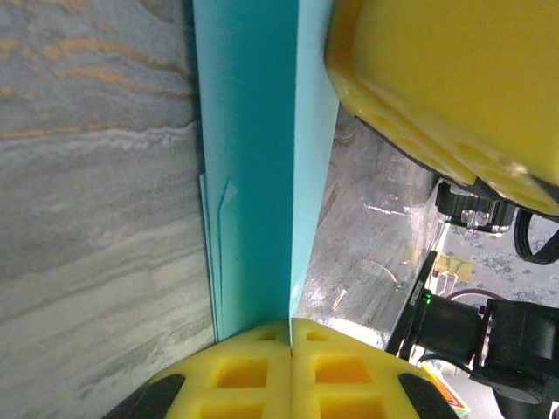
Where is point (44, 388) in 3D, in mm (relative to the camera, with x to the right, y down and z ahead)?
(-32, 24, 46)

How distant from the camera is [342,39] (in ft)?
0.191

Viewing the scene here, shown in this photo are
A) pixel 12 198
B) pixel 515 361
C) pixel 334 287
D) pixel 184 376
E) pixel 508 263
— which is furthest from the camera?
pixel 508 263

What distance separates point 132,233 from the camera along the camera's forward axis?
5.2cm

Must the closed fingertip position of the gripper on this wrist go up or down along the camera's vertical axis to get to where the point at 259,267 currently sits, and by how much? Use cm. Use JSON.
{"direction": "up", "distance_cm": 2.3}

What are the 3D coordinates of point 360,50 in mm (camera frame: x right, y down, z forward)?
(12, -25, 54)

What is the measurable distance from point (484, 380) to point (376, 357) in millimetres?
338

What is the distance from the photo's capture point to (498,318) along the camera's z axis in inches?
13.34

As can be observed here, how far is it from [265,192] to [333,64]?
1.02 inches

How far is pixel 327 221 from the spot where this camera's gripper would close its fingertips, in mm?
43

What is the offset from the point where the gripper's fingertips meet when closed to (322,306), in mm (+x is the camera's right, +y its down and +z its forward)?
(14, 3, 43)

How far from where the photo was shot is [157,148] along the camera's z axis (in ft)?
0.174

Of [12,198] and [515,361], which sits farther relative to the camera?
[515,361]

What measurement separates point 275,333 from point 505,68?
6.8 centimetres

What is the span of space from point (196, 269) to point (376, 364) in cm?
4.0

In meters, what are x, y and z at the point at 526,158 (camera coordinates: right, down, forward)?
(0.036, -0.008, 0.050)

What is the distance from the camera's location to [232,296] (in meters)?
0.075

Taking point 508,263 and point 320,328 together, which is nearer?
point 320,328

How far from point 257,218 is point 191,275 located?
17mm

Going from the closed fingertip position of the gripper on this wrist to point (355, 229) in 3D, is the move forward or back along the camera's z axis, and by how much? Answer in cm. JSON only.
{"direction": "forward", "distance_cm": 5.6}

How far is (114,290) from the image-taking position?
5.2cm

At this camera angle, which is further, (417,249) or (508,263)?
(508,263)

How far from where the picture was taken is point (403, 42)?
5.1 cm

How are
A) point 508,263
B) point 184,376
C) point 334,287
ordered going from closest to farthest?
point 184,376
point 334,287
point 508,263

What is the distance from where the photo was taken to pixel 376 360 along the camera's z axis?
0.224ft

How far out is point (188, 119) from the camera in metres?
0.057

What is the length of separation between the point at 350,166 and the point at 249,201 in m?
0.072
